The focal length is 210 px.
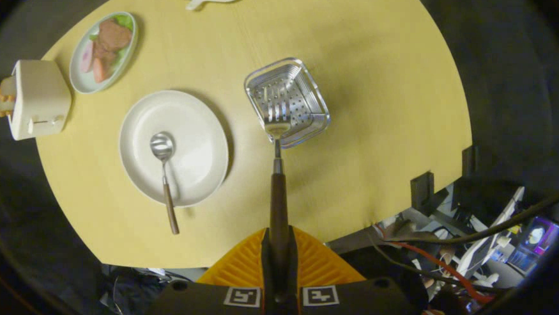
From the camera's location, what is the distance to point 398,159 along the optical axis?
35.4 cm

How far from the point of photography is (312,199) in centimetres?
36.2

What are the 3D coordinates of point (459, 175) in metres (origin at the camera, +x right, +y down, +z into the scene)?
(0.444, 0.057, 0.373)

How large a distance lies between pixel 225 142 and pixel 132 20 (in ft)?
1.149

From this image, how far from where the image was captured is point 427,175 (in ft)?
1.171

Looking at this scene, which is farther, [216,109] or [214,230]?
[214,230]

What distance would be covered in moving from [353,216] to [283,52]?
1.196 ft

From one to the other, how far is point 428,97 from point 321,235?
38.9 centimetres

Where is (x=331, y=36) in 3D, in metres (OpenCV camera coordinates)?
(0.092, -0.246, 0.306)

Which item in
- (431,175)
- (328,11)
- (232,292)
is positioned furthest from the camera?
(431,175)

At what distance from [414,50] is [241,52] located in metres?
0.352

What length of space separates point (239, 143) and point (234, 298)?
0.294 meters

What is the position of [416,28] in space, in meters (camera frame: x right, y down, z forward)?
(0.306, -0.326, 0.302)

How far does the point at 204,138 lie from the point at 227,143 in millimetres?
47

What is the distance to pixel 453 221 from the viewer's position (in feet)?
3.554

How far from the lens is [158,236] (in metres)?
0.374

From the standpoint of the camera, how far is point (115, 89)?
0.297 m

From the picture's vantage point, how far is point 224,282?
0.078 metres

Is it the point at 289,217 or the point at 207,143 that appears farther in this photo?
the point at 289,217

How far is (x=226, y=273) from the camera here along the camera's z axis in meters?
0.086

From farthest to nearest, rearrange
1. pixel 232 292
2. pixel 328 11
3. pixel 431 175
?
pixel 431 175 → pixel 328 11 → pixel 232 292

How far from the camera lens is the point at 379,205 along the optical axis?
0.374 meters
